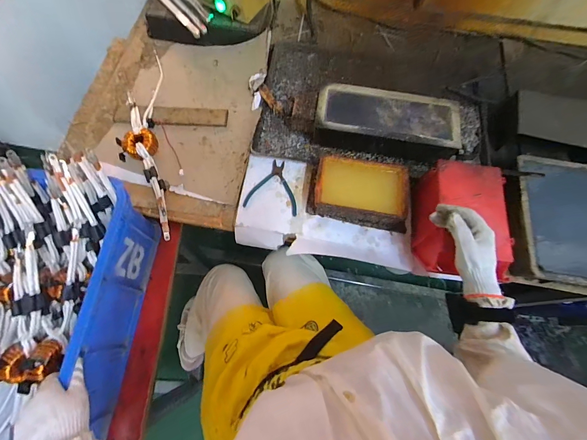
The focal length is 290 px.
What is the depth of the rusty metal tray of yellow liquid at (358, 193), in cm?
66.0
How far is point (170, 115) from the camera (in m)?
0.770
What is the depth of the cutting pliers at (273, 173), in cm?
69.1
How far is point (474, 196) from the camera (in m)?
0.545
